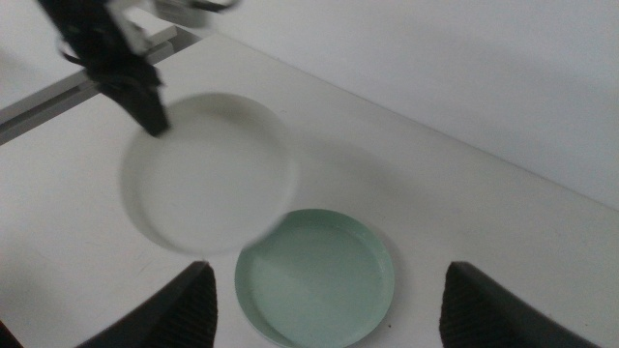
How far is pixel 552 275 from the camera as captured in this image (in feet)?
1.700

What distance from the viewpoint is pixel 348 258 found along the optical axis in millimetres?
527

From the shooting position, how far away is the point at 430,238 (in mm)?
553

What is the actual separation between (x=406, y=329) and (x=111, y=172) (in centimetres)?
45.2

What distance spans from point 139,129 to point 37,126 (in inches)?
14.60

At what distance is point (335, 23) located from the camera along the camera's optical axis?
2.388 feet

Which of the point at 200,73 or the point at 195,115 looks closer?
the point at 195,115

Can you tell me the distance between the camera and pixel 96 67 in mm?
378

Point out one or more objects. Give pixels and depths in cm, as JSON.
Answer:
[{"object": "green bowl", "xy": [319, 284], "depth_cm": 50.3}]

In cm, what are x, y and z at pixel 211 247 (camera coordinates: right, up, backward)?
(-9.0, -7.1, -42.8)

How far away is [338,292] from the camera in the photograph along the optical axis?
1.629ft

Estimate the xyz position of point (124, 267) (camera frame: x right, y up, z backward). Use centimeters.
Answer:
(-21.3, -10.9, -52.1)

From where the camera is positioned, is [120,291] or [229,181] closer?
[229,181]

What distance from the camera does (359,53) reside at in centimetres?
73.2

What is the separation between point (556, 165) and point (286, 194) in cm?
40.8

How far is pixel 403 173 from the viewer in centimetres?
62.9

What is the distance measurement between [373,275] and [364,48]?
386mm

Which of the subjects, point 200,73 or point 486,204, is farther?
point 200,73
